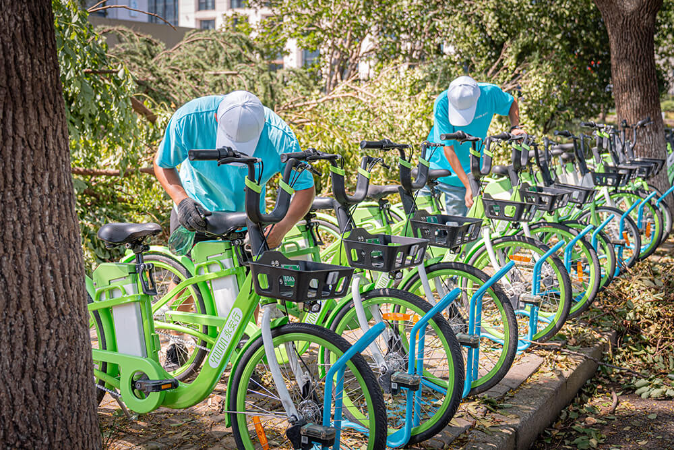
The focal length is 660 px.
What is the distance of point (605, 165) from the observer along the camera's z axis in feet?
21.2

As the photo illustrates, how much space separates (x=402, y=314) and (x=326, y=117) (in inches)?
210

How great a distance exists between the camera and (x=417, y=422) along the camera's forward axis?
3166 mm

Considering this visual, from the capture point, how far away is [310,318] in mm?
3441

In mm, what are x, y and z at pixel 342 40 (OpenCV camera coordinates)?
(108, -3950, 14219)

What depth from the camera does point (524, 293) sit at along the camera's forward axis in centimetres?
423

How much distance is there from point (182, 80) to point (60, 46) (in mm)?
3936

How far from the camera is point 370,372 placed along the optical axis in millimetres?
2539

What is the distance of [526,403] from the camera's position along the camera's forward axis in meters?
3.77

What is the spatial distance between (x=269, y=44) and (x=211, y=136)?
12.1 meters

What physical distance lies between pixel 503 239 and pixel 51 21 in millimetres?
2944

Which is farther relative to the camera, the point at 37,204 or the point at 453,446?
the point at 453,446

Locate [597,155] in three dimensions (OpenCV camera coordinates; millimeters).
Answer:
(2754, -734, 7027)

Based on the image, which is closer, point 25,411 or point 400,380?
point 25,411

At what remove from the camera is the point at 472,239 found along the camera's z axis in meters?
3.71

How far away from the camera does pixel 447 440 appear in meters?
3.27

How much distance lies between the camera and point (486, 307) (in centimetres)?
404

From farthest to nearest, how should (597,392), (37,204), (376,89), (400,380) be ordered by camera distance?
(376,89) → (597,392) → (400,380) → (37,204)

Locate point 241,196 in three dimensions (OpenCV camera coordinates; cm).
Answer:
(-54, -16, 375)

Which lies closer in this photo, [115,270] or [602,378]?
[115,270]

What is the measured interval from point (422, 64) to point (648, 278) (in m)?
8.74

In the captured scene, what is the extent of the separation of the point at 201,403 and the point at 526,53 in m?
12.4

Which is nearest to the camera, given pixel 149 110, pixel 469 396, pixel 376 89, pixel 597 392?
pixel 469 396
